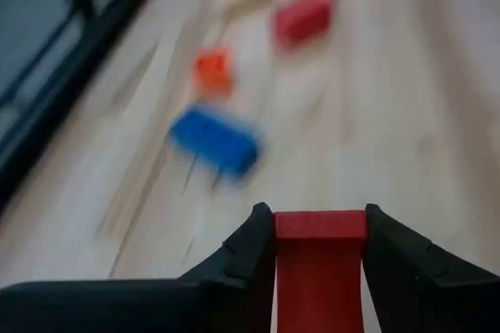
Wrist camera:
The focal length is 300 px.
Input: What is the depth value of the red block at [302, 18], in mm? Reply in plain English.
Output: Along the camera's viewing axis, the red block at [302, 18] is 287 mm out.
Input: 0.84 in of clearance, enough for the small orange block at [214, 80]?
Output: nope
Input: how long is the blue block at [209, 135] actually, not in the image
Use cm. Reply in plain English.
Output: Measured along its longest side, the blue block at [209, 135] is about 6.2 cm.
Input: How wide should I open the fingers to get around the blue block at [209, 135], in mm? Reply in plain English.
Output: The width of the blue block at [209, 135] is 32 mm.
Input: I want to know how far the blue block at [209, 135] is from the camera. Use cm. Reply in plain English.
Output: The distance between the lens and the blue block at [209, 135] is 20.7 cm.
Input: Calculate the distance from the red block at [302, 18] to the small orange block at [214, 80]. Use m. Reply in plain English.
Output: In the real scene, the red block at [302, 18] and the small orange block at [214, 80] are separated by 0.106 m, point to point.
